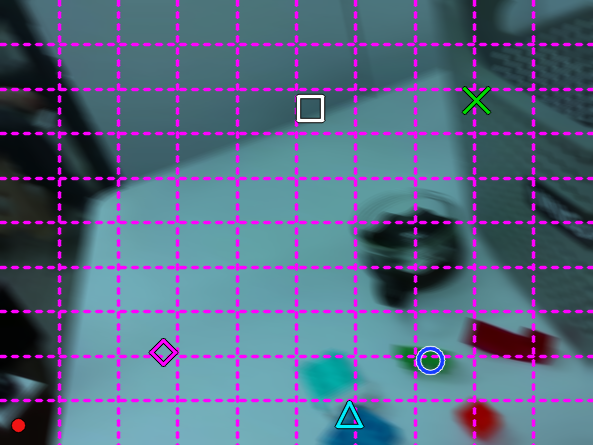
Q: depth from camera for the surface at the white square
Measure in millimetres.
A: 838
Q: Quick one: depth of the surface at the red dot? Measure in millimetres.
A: 722
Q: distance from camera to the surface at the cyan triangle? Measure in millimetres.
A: 337
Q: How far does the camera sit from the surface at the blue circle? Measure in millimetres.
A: 350
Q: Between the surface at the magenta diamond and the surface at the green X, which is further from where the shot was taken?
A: surface at the magenta diamond
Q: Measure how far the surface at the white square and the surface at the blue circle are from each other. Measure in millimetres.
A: 556
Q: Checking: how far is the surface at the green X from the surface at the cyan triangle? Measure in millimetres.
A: 205
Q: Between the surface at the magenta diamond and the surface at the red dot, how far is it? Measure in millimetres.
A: 409
